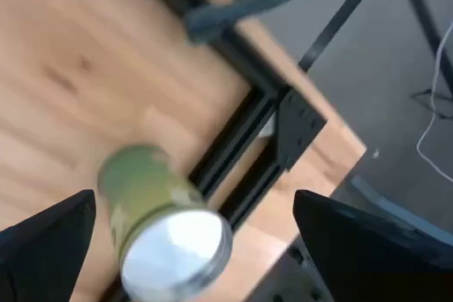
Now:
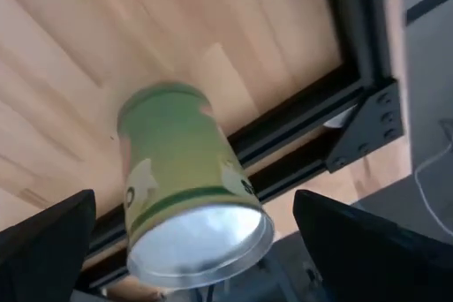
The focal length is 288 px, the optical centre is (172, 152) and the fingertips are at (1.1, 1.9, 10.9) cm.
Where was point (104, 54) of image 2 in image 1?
[70, 142]
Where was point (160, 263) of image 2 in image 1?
[154, 282]
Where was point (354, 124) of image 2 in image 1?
[281, 127]
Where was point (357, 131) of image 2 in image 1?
[287, 131]
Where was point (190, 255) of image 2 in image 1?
[176, 267]
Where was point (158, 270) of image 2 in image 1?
[155, 287]
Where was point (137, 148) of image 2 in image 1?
[113, 198]
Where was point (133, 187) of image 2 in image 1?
[114, 227]
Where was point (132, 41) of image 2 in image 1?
[85, 126]
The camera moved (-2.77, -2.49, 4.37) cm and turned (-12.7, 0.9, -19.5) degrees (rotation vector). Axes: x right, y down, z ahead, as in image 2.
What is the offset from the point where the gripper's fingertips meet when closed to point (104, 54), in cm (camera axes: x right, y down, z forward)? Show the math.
Same point in image 1: (70, 142)
Lens distortion: small
With the camera's turn undone = (70, 142) rotated by (12.7, -0.9, 19.5) degrees = (81, 41)
Shift in x = 81 − 104 = -23 px
Pixels from centre = 81 − 172 = -91 px
Depth = (focal length × move right − pixels from centre × move ahead) ÷ shift = (288 × (-2.77) − (-91) × 4.37) ÷ (-23) = (-797.76 − (-397.67)) ÷ (-23) = -400.09 ÷ (-23) = 17.4 cm
Right of the camera = (x − centre x) × depth ÷ focal length = (104 − 172) × 17.4 ÷ 288 = -4.1 cm
Down from the camera = (y − centre y) × depth ÷ focal length = (54 − 152) × 17.4 ÷ 288 = -5.9 cm
Offset = (right, down, depth) − fingertips = (-4.1, -5.9, 17.4) − (1.1, 1.9, 10.9) = (-5.2, -7.8, 6.5) cm
Between the fingers? no
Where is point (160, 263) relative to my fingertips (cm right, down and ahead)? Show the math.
Same point in image 1: (154, 282)
Lens distortion: small
With the camera's turn undone = (154, 282) rotated by (12.7, -0.9, 19.5) degrees = (122, 199)
Shift in y = 199 − 263 = -64 px
Pixels from centre = 199 − 152 = 47 px
Depth = (focal length × move down − pixels from centre × move ahead) ÷ shift = (288 × (-2.49) − 47 × 4.37) ÷ (-64) = (-717.12 − 205.39) ÷ (-64) = -922.51 ÷ (-64) = 14.4 cm
Right of the camera = (x − centre x) × depth ÷ focal length = (160 − 172) × 14.4 ÷ 288 = -0.6 cm
Down from the camera = (y − centre y) × depth ÷ focal length = (263 − 152) × 14.4 ÷ 288 = 5.6 cm
Offset = (right, down, depth) − fingertips = (-0.6, 5.6, 14.4) − (1.1, 1.9, 10.9) = (-1.7, 3.7, 3.5) cm
Between the fingers? no
